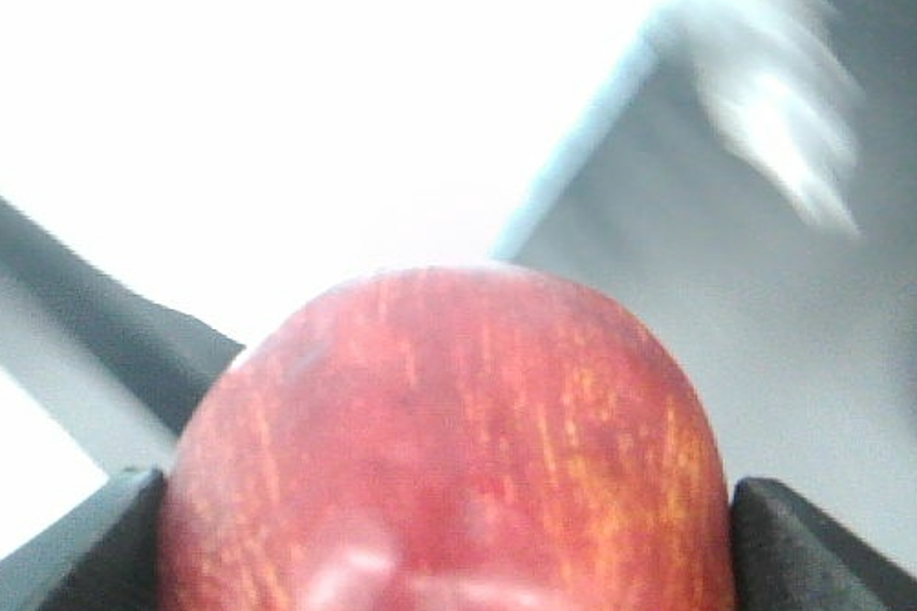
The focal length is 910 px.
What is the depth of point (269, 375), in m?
0.113
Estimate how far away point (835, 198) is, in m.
0.334
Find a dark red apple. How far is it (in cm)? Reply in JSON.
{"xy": [445, 562], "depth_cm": 9.3}
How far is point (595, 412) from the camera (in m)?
0.107
